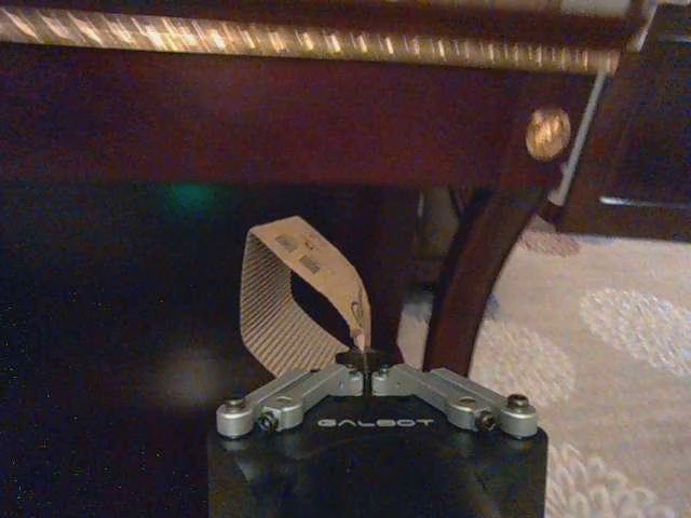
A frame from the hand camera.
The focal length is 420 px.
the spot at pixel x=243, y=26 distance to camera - 32 centimetres.
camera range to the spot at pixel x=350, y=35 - 33 centimetres.
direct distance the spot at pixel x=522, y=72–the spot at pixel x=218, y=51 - 26 centimetres.
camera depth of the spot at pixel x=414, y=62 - 35 centimetres.
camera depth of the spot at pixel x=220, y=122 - 35 centimetres.
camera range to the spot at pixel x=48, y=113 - 33 centimetres.
